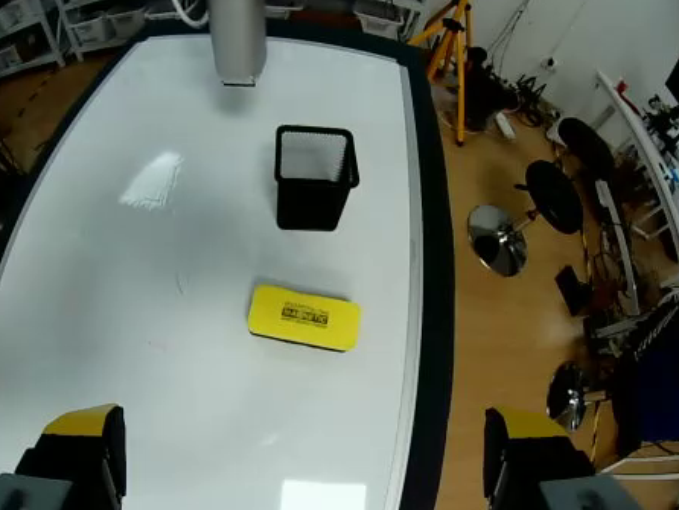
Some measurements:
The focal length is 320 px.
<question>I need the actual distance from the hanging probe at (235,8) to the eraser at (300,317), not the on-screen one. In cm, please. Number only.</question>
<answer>29.6</answer>
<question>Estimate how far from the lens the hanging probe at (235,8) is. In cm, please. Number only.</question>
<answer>20.2</answer>
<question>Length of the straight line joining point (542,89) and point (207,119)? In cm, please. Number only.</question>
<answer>290.3</answer>
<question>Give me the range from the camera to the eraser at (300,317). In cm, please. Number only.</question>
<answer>30.9</answer>
